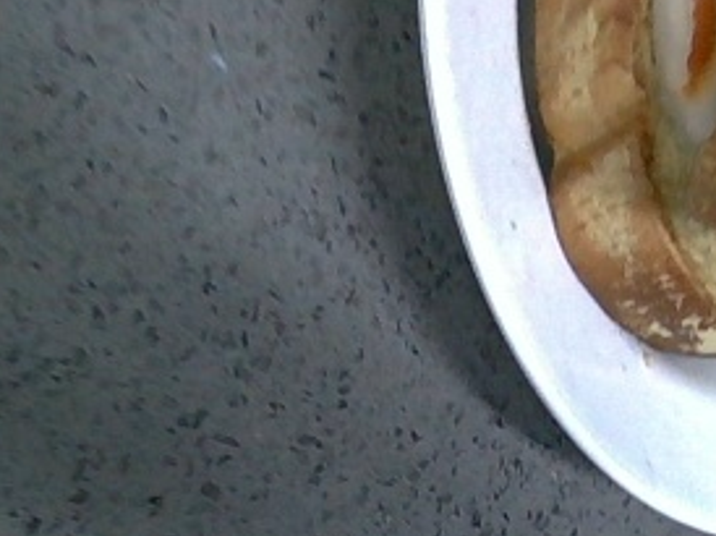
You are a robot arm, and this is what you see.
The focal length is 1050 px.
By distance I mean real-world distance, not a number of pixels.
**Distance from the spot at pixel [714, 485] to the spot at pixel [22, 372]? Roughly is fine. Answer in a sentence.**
It's about 13 cm.

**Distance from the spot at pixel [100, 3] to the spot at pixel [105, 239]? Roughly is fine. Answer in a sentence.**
It's about 3 cm.

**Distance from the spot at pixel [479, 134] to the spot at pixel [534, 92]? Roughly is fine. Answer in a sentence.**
It's about 3 cm.

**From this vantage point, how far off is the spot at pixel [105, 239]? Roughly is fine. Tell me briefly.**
Roughly 16 cm.

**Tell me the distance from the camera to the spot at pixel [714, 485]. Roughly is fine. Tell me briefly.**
Looks like 20 cm.

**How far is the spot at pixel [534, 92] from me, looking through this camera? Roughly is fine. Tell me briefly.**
19 cm.

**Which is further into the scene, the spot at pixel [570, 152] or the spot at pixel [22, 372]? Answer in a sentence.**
I'd go with the spot at pixel [570, 152].

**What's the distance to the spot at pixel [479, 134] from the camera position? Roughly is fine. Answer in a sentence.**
It's about 17 cm away.

